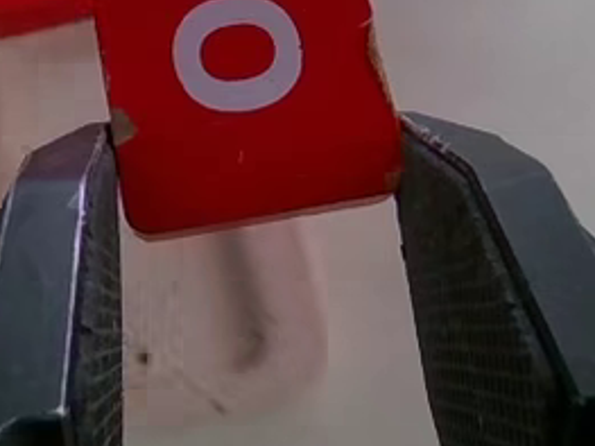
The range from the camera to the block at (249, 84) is 3.9 in.
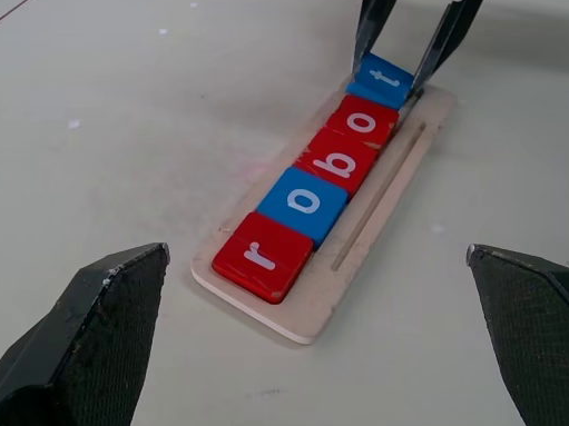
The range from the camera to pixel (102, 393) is 2.6 in.
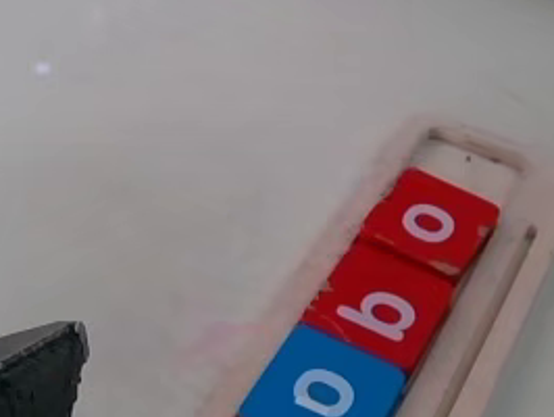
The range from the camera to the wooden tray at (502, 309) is 8.6 in.
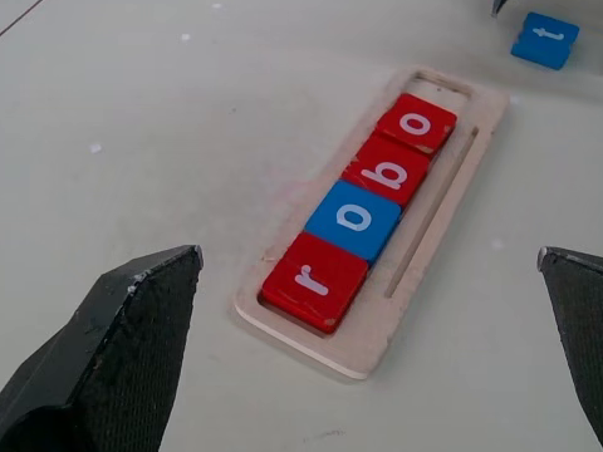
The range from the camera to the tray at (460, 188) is 8.6 in.
